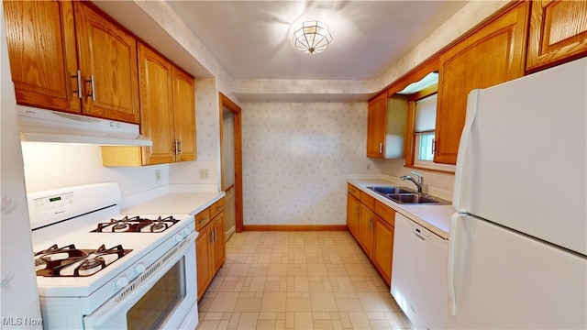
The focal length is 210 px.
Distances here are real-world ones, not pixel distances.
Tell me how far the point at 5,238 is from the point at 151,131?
1204 mm

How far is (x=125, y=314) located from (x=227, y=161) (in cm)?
260

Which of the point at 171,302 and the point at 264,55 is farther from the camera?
the point at 264,55

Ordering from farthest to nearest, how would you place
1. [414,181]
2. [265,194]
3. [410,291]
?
[265,194], [414,181], [410,291]

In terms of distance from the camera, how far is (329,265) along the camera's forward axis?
2498 mm

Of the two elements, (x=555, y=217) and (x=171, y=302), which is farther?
(x=171, y=302)

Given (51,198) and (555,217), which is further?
(51,198)

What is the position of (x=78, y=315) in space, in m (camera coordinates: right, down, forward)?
(-0.78, 0.55, 0.75)

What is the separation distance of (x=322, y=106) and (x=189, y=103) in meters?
2.01

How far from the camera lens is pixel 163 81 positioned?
5.88 feet

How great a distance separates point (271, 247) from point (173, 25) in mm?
2684

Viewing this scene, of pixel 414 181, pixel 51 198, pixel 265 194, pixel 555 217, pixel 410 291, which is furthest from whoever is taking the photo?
pixel 265 194

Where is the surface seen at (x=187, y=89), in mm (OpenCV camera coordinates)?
(-1104, -788, 2156)

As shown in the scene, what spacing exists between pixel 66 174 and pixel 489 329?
229 cm

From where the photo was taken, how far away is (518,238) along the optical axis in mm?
659

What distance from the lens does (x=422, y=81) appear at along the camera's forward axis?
216 cm

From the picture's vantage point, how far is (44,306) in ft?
2.44

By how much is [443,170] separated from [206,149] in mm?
2488

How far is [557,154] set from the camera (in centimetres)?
57

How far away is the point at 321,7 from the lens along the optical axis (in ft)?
4.88

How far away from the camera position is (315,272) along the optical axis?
235 cm

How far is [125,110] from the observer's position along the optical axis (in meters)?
1.39

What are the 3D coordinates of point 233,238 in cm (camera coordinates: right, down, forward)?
(-94, 115, 323)
